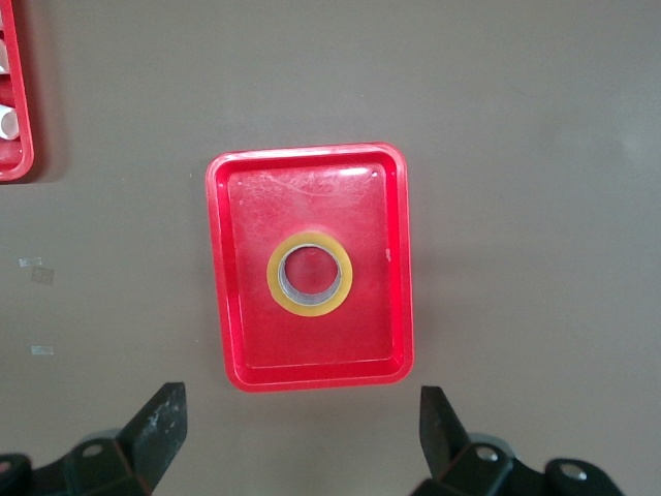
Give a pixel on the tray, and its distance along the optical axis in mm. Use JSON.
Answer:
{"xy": [310, 185], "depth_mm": 561}

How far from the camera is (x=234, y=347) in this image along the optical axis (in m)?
0.570

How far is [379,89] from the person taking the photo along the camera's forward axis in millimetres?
546

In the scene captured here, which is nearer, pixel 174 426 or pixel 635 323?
pixel 174 426

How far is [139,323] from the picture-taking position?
0.585 meters

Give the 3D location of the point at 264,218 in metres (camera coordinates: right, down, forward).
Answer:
(-0.097, -0.044, 0.567)

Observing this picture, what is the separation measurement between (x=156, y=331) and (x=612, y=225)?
0.685 m

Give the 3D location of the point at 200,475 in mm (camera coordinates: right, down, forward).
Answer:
(-206, 353, 618)

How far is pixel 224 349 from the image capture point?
22.20 inches

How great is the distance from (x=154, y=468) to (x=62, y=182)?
563 millimetres

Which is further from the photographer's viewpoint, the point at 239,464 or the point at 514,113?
the point at 239,464

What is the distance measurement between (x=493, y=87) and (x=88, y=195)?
0.585 m

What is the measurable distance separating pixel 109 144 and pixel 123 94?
7.0 cm

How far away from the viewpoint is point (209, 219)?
54.0 cm

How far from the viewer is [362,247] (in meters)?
0.575

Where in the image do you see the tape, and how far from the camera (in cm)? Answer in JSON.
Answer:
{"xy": [310, 274], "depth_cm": 57.9}

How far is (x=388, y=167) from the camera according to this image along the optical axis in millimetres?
549

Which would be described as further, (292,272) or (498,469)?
(292,272)

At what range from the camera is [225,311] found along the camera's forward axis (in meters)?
0.556
